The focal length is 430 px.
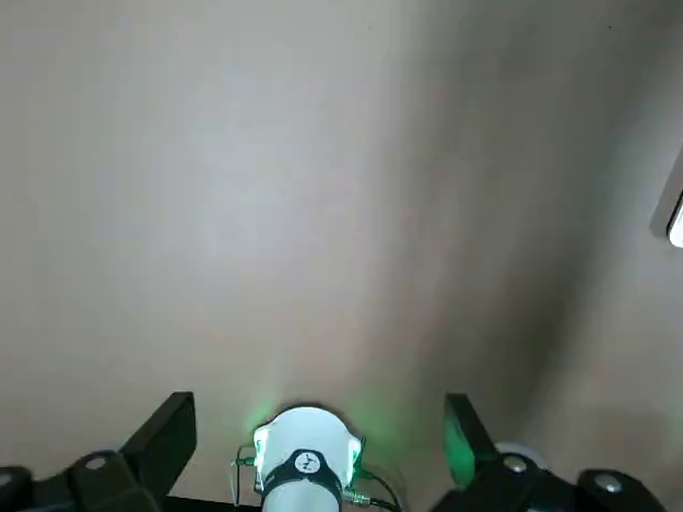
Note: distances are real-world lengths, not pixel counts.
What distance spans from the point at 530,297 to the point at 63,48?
733 millimetres

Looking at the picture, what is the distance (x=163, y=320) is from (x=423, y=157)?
468 mm

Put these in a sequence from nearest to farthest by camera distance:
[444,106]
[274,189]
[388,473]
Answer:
[444,106] < [274,189] < [388,473]

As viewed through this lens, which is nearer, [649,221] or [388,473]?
[649,221]

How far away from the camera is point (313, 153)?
58.2 centimetres

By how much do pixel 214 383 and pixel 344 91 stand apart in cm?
50.6

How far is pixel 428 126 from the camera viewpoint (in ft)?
1.869

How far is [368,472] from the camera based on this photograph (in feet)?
2.539

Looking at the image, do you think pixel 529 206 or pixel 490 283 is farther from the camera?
pixel 490 283

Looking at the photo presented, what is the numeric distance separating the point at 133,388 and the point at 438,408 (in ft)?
1.713

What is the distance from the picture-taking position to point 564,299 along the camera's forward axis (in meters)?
0.655

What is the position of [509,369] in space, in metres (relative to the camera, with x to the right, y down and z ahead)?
(0.281, 0.190, 0.699)

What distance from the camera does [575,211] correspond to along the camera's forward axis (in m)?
0.609

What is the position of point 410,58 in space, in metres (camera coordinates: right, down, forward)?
(0.088, -0.252, 0.542)

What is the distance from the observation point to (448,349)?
2.251ft

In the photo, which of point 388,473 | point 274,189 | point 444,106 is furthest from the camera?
point 388,473

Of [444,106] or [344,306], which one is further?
[344,306]

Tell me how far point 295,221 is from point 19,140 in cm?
38.8

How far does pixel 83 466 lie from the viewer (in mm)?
95

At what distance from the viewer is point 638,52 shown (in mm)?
538

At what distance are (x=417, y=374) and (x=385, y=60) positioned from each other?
482 mm

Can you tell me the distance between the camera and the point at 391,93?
556mm

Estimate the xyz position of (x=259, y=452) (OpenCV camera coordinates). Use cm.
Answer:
(-13.8, 33.1, 70.4)
